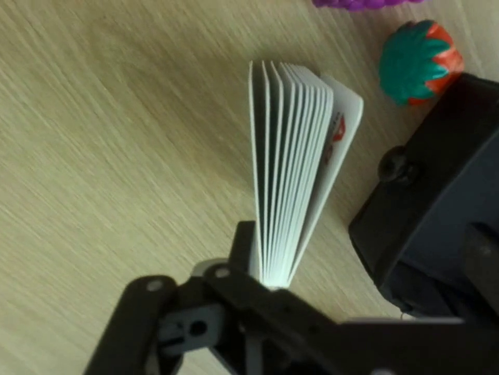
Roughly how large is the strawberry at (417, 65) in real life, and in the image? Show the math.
Real span ≈ 4.2 cm
Endpoints: (397, 28), (434, 95)
Span in the image = √((434 - 397)² + (95 - 28)²) = 77 px
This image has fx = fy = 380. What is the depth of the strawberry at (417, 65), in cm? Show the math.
Depth = focal length × real span / span in the image = 380 × 4.2 / 77 = 20.7 cm
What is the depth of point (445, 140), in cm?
22.0
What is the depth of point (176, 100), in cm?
23.7
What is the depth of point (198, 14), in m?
0.218
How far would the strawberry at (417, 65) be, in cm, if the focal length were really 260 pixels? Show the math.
Depth = focal length × real span / span in the image = 260 × 4.2 / 77 = 14.2 cm
